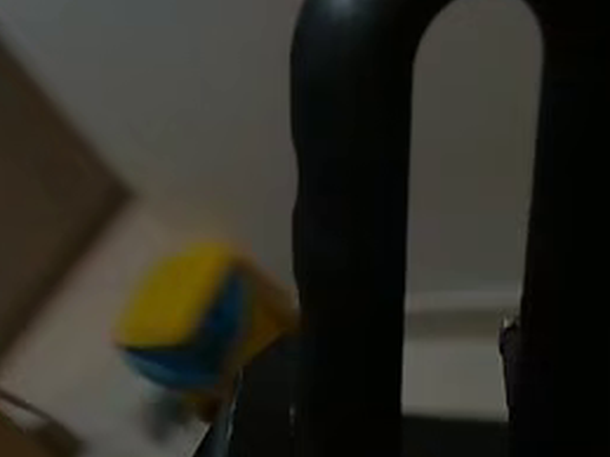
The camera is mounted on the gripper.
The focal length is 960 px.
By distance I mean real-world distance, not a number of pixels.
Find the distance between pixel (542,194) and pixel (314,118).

18 millimetres

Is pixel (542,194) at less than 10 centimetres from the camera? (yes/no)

Yes

